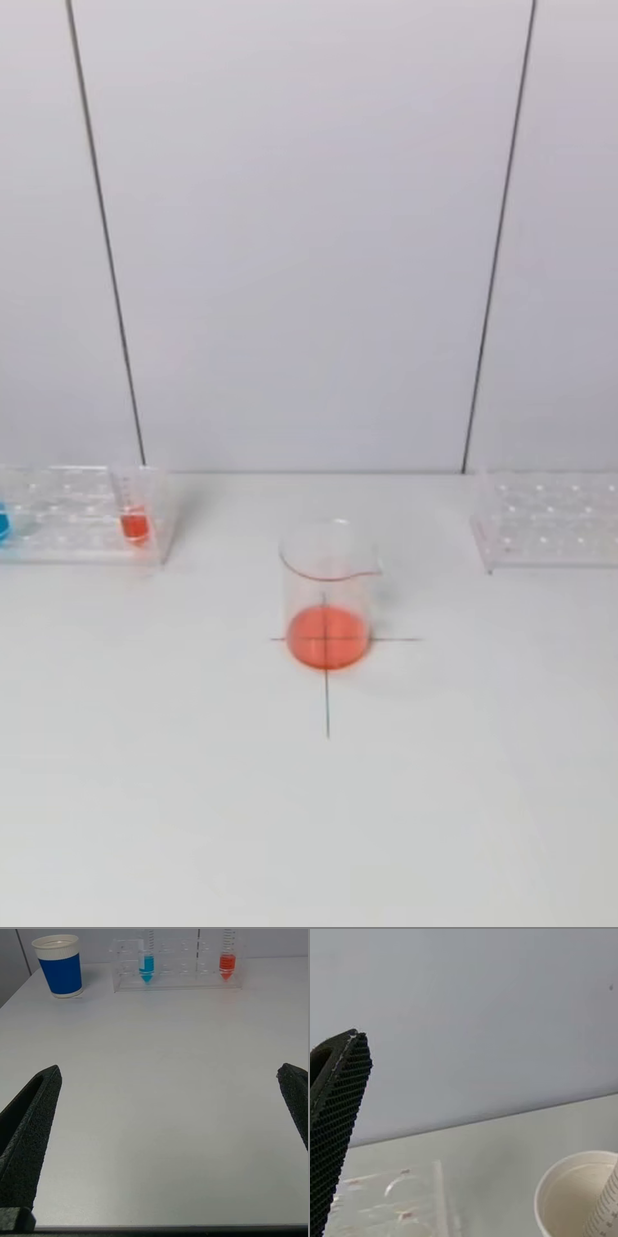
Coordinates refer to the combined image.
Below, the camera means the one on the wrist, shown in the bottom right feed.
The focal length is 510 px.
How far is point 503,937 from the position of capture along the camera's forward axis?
14.54 inches

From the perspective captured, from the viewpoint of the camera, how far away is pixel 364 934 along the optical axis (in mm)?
357

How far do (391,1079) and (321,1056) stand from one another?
33.4cm

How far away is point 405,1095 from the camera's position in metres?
0.46

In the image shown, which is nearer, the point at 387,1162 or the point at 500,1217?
the point at 500,1217

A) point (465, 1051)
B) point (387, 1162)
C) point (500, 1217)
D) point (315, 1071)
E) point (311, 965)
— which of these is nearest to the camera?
point (315, 1071)

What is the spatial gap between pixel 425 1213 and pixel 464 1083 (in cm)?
13.2

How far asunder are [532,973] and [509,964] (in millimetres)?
20

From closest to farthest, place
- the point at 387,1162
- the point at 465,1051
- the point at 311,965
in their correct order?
the point at 311,965 → the point at 465,1051 → the point at 387,1162

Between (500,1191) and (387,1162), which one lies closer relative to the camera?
(500,1191)

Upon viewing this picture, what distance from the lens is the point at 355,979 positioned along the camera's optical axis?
0.38 m

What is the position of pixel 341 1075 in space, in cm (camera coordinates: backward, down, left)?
(-11.2, -0.2, 2.6)

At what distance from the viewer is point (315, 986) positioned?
379 mm

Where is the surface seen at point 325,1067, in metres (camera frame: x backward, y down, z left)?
(-0.112, -0.003, 0.029)

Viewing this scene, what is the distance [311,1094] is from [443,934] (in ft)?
0.92

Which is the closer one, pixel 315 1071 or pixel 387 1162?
pixel 315 1071

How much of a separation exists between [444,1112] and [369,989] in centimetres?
14.6

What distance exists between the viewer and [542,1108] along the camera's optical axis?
1.624ft

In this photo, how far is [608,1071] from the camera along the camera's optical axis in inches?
18.77

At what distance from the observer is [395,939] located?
1.187 feet

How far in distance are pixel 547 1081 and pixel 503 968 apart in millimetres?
131

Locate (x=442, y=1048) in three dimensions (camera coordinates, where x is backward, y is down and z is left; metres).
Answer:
(-0.432, -0.029, 0.017)

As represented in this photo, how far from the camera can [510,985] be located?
15.67 inches
